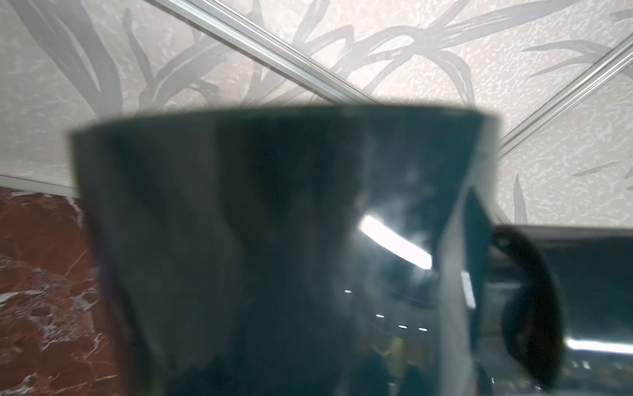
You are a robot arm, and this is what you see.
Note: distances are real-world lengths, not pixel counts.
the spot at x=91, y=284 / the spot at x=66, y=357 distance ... 10.0 cm
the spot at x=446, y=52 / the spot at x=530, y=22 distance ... 15.6 cm
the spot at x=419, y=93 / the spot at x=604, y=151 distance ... 43.0 cm
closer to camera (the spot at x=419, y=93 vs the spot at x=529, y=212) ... the spot at x=419, y=93
